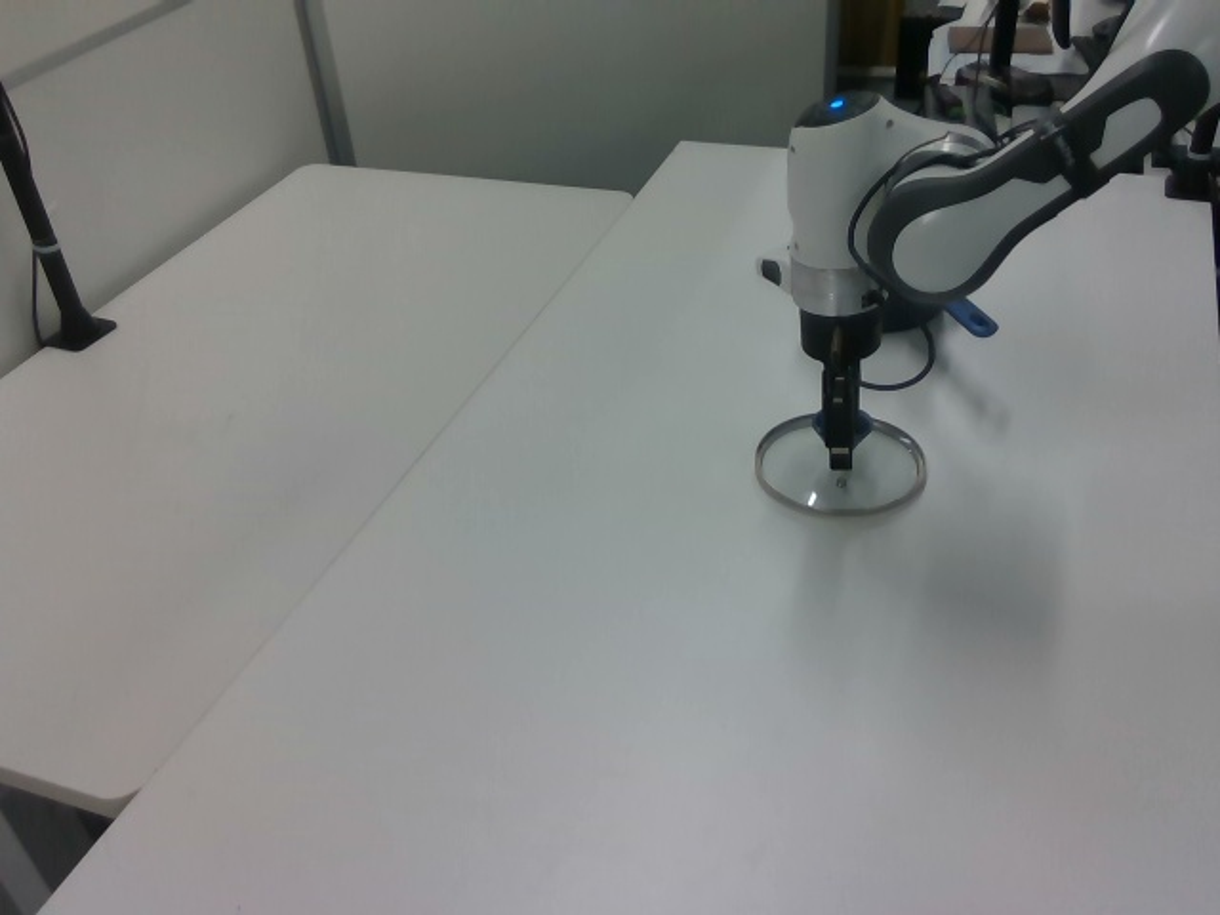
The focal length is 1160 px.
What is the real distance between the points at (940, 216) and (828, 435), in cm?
27.0
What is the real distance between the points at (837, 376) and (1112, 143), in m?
0.325
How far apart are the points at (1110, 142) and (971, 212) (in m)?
0.103
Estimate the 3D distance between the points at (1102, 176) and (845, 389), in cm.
31.1
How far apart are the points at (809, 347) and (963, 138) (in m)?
0.230
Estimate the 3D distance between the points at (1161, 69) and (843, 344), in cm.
34.6
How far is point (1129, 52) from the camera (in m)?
0.813
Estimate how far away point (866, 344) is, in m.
1.057
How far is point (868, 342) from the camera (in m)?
1.056
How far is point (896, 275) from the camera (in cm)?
90.3
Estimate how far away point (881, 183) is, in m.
0.967
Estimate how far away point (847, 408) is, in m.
1.056
